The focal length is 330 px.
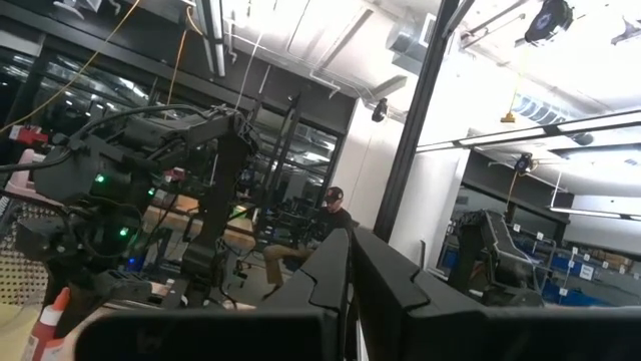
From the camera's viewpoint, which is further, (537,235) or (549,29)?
(537,235)

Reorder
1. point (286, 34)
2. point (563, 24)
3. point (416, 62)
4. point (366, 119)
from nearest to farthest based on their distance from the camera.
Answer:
point (563, 24)
point (416, 62)
point (286, 34)
point (366, 119)

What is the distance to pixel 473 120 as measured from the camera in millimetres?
3781

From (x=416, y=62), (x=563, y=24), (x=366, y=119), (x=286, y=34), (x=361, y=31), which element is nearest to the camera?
(x=563, y=24)

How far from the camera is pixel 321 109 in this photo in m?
5.098

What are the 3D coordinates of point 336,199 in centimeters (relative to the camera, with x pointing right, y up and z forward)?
(13.8, -15.8, 335.0)

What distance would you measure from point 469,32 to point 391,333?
3.476 m

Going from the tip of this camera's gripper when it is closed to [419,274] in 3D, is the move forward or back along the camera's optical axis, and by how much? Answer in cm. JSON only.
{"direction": "back", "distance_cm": 3.7}

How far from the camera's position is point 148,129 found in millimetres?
423

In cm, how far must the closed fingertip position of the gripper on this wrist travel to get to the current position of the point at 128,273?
39.5

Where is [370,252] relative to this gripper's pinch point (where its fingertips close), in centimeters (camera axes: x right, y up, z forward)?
(0.2, 0.1, -2.4)

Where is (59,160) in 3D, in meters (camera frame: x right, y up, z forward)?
(-0.279, 0.024, 0.341)

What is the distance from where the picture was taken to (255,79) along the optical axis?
4785mm

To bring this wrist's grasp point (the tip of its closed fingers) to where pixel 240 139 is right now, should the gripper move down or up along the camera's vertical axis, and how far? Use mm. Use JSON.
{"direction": "up", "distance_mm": 106}

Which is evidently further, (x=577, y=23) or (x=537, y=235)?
(x=537, y=235)

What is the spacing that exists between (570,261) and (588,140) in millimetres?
2262

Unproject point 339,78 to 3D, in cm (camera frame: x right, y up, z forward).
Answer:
(24.5, 156.6, 483.8)

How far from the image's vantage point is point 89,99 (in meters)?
3.894

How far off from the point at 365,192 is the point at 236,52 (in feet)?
9.152

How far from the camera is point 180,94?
430.7cm

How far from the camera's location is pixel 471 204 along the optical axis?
16.883 feet

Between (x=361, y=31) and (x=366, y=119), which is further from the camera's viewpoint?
(x=366, y=119)

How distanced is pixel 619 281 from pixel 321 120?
4.854 m

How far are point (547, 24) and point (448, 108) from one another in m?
1.556

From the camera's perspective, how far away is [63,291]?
1.278ft

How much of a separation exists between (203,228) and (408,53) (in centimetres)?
290.5

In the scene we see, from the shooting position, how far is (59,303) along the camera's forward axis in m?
0.385
